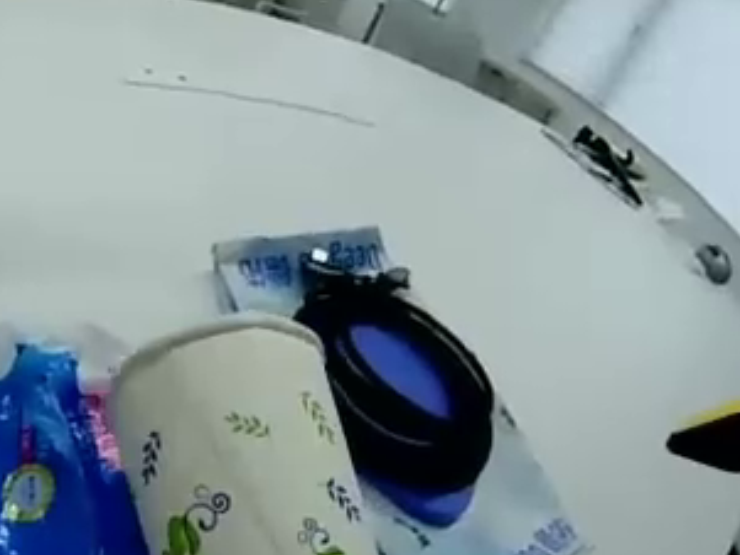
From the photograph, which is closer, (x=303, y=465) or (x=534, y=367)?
(x=303, y=465)

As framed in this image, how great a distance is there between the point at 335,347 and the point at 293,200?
0.168 metres

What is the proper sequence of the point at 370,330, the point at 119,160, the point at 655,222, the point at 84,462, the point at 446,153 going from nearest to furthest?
1. the point at 84,462
2. the point at 370,330
3. the point at 119,160
4. the point at 446,153
5. the point at 655,222

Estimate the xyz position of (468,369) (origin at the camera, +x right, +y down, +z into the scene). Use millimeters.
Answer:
(50, 45, 258)

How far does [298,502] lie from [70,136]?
313 millimetres

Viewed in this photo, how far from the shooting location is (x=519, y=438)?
25.3 centimetres

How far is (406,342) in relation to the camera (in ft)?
0.852

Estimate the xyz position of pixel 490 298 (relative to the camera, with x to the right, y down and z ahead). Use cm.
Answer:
(9.0, 1.3, 38.3)

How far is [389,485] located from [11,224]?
0.220 meters

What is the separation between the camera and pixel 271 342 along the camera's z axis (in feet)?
0.395

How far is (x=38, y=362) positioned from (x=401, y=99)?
754mm

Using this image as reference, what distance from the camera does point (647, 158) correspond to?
89.43 inches

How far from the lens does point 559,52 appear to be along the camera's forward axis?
2.561 meters

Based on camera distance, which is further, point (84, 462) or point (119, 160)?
point (119, 160)

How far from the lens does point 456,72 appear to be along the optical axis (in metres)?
1.904

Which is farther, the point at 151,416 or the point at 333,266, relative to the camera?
the point at 333,266

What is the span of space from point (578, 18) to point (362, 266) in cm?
286.9

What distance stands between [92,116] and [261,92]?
0.725 ft

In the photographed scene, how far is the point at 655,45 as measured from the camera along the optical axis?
2.173 metres

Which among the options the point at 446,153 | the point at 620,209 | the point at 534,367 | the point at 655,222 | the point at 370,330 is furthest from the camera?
the point at 655,222

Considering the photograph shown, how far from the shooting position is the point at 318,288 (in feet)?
0.836

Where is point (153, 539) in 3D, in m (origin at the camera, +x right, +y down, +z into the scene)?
(-0.048, 0.058, 0.099)

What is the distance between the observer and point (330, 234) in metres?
0.280
